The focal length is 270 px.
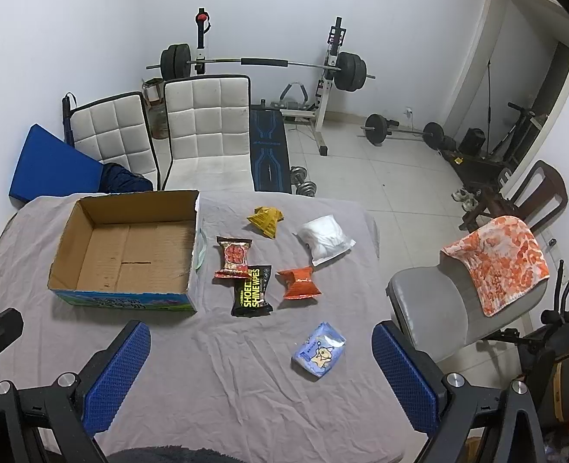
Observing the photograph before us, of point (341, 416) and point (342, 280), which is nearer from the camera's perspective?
point (341, 416)

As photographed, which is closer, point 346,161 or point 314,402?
point 314,402

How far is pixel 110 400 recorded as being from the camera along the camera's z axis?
0.063 m

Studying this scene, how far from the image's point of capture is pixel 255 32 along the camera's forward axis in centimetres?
160.4

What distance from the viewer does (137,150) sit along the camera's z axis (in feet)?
3.225

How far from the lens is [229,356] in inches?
18.82

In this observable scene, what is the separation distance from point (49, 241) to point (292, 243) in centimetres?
69.5

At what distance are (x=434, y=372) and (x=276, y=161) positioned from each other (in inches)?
67.05

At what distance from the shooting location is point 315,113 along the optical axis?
2.136 m

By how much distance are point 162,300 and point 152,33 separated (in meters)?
2.082

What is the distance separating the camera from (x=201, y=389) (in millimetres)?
428

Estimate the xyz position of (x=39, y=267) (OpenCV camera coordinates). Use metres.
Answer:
(-0.662, 0.089, 0.484)

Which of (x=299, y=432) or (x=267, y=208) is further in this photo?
(x=267, y=208)

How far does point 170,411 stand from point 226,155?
108.2cm

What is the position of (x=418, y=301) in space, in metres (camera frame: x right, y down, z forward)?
(0.545, 0.269, 0.944)

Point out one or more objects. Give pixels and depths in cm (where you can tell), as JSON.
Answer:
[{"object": "grey-covered table", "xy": [246, 384], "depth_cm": 44.9}, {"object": "white bag", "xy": [326, 240], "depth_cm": 66.5}, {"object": "yellow packet", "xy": [266, 219], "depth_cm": 66.6}, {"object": "orange towel", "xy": [498, 263]}, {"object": "red snack pack", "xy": [234, 258], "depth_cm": 60.2}, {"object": "black wipes pack", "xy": [253, 292], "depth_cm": 56.1}]

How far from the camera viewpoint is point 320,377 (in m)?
0.476

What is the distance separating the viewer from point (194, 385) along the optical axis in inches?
16.93
